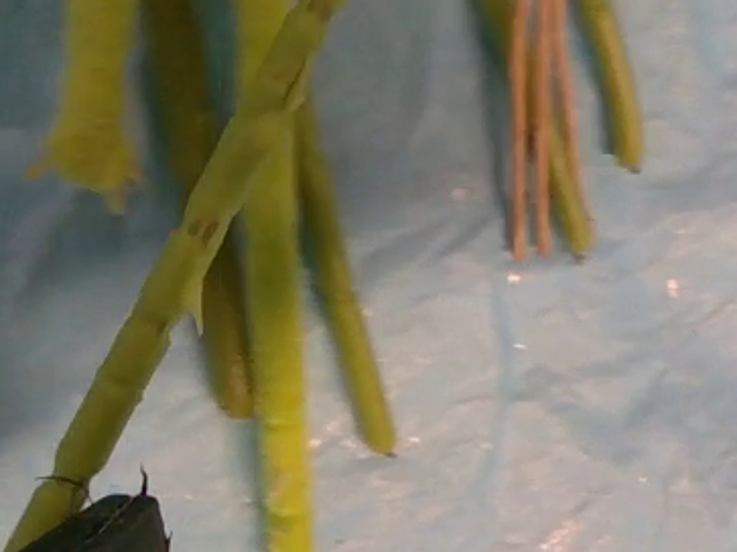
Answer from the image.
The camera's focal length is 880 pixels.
estimated depth of pixel (x=630, y=272) ... 0.154 m
farther one between pixel (x=372, y=465) and pixel (x=120, y=427) ... Pixel (x=372, y=465)
depth to pixel (x=693, y=536) ... 0.183 m
